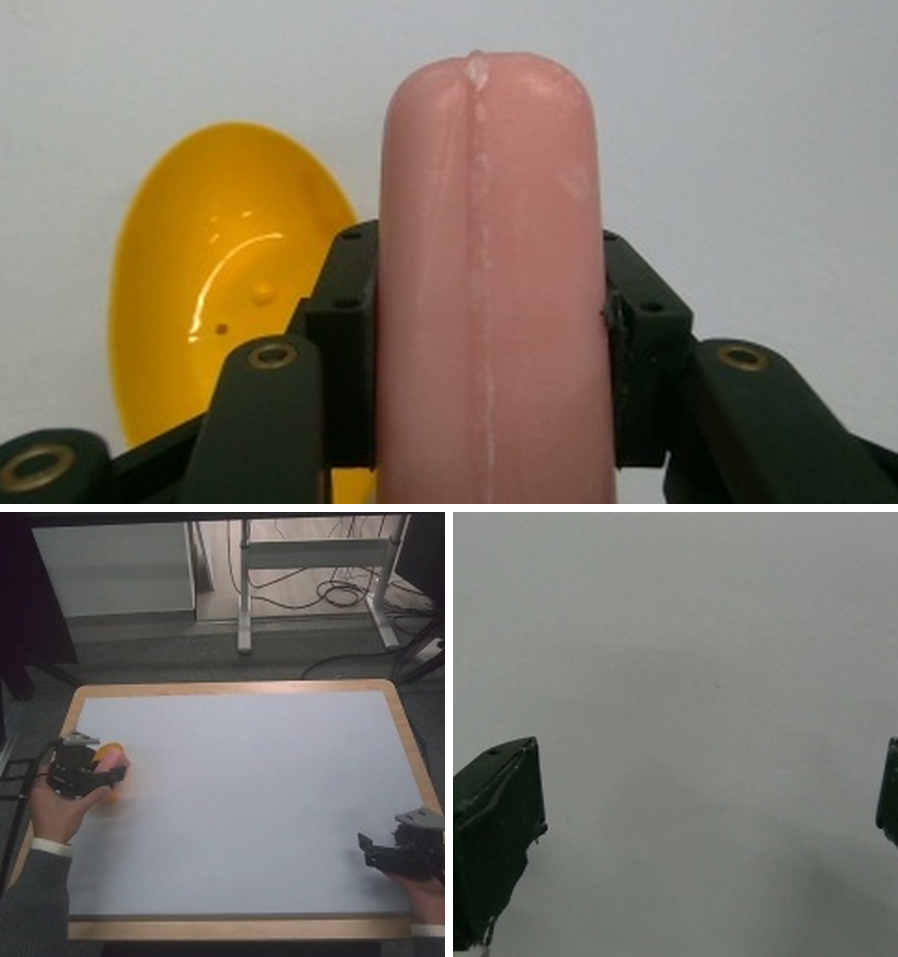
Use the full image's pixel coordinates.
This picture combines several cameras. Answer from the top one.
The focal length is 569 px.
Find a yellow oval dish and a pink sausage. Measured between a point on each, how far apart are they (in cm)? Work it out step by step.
Yellow oval dish: at (210, 293), depth ~ 18.2 cm
Pink sausage: at (486, 293), depth ~ 7.9 cm
Difference across the image ~ 8.0 cm
Depth difference = 18.2 - 7.9 = 10.3 cm
Distance = sqrt(difference across the image**2 + depth difference**2) = sqrt(8.0**2 + 10.3**2) = 13.0 cm
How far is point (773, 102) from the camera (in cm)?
26.7
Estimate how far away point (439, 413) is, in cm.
7.7
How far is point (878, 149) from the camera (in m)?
0.257
